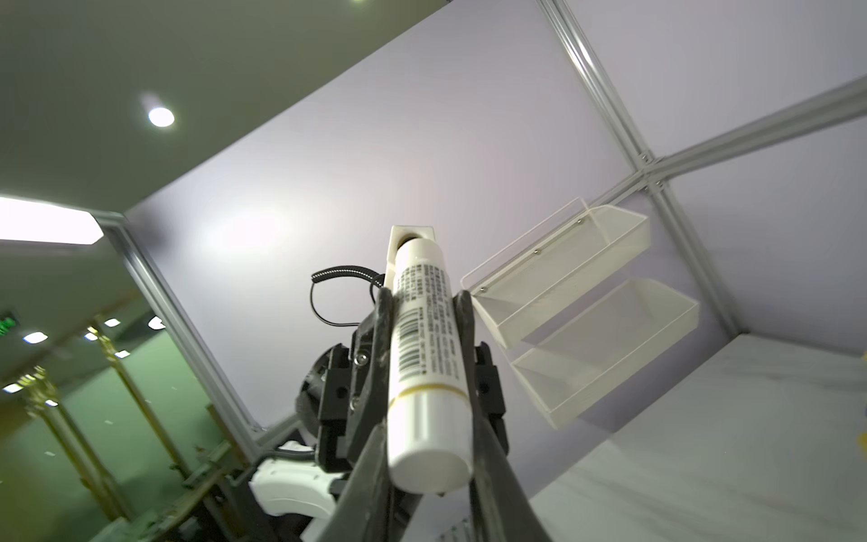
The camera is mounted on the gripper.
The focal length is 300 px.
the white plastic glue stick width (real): 2.4 cm
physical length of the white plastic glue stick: 9.5 cm
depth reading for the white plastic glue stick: 8.5 cm
